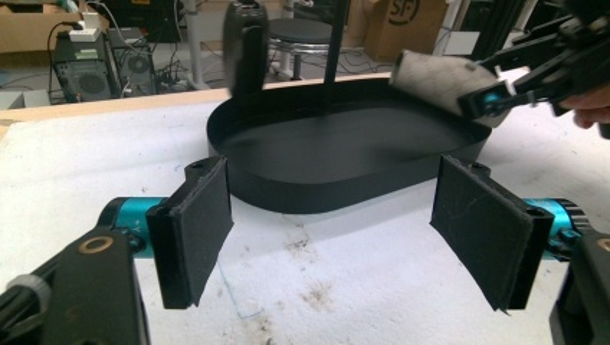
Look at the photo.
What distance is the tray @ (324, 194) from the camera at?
22.5 cm

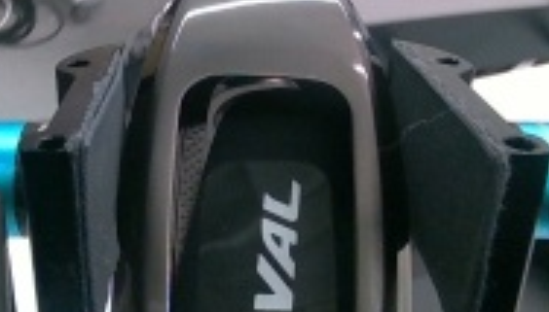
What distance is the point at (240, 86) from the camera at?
9.8 cm

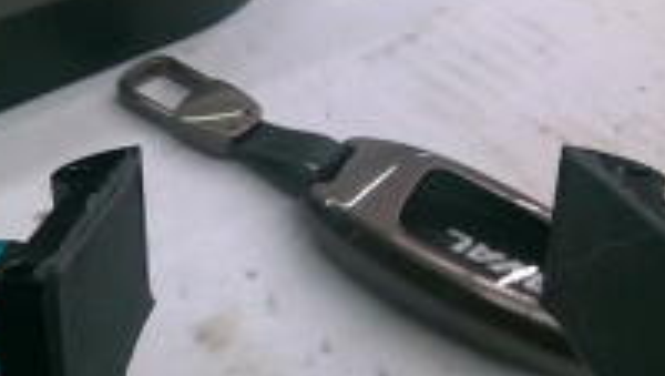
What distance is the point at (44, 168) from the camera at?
18.4 cm

